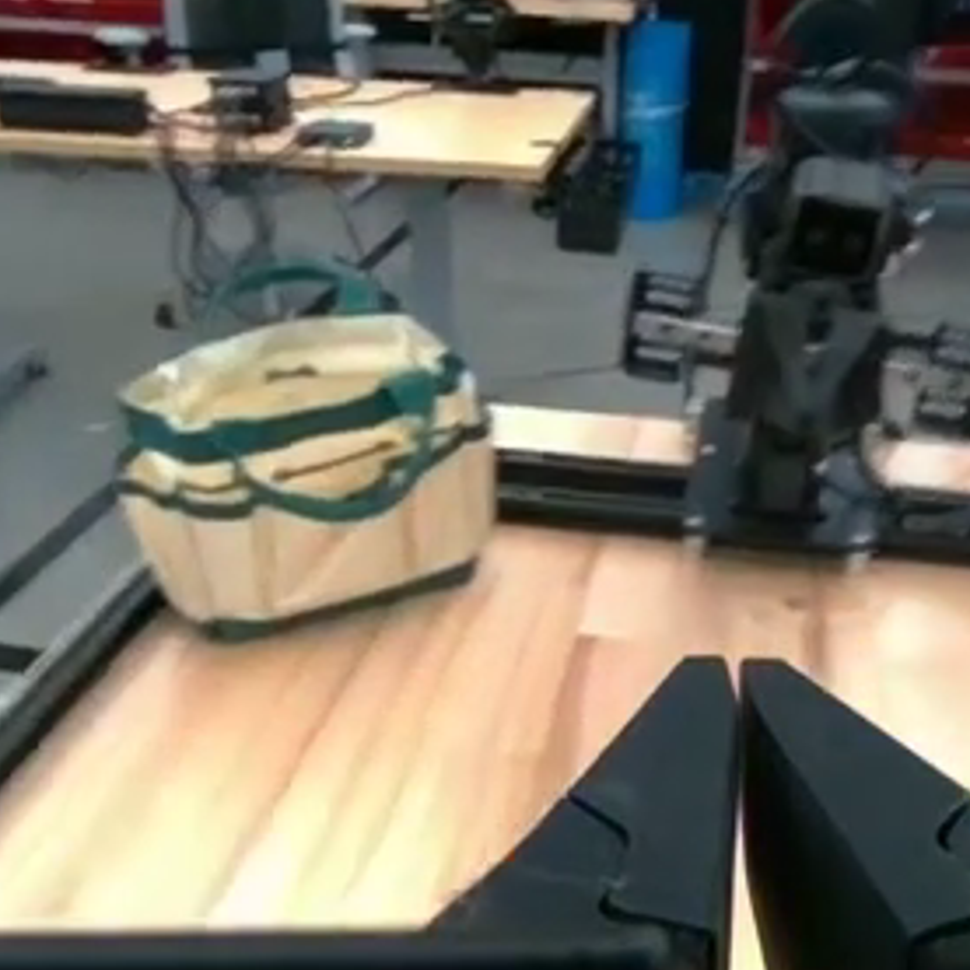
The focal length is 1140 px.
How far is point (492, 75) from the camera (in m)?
2.639
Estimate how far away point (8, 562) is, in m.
2.234
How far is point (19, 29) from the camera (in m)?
4.616
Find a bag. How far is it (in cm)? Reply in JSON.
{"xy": [302, 488], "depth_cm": 59.6}
